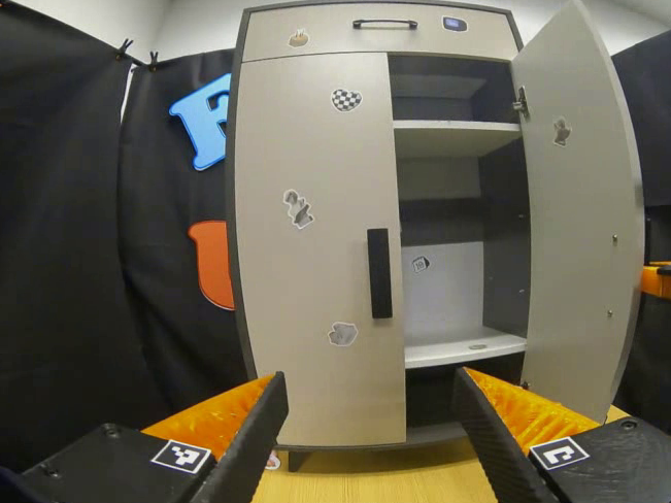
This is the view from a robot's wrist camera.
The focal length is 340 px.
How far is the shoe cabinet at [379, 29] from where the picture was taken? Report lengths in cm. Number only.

44.6

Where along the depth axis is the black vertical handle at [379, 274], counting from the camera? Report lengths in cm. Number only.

46.9

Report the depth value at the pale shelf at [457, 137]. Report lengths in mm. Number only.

522

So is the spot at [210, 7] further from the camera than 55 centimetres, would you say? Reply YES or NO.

YES

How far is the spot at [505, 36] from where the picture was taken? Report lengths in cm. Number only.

41.6

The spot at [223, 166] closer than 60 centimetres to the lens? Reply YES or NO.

NO

